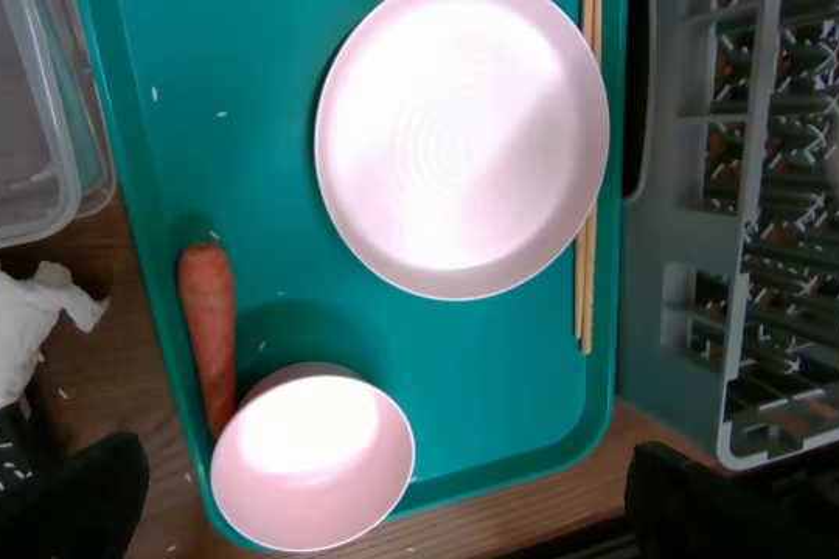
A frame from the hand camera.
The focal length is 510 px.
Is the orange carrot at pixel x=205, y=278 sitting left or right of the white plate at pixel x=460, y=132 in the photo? Left.
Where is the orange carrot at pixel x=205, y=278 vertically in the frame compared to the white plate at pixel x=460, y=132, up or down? Down.
